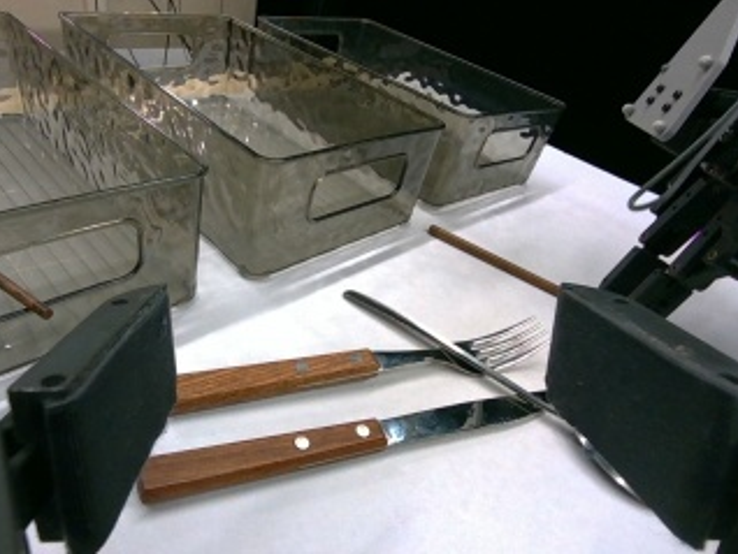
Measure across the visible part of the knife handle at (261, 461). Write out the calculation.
Physical size ≈ 1.5 cm
Opposite edges: (257, 439), (264, 478)
Size in the image = √((264 - 257)² + (478 - 439)²) = 40 px
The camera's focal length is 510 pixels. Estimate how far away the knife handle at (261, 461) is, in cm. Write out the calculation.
Depth = focal length · physical size / size in the image = 510 · 1.5 / 40 = 19.1 cm
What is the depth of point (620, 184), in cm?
52.6
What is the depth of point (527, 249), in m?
0.381
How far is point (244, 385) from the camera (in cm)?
21.8
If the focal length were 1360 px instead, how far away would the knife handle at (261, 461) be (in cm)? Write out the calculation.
Depth = focal length · physical size / size in the image = 1360 · 1.5 / 40 = 51.0 cm
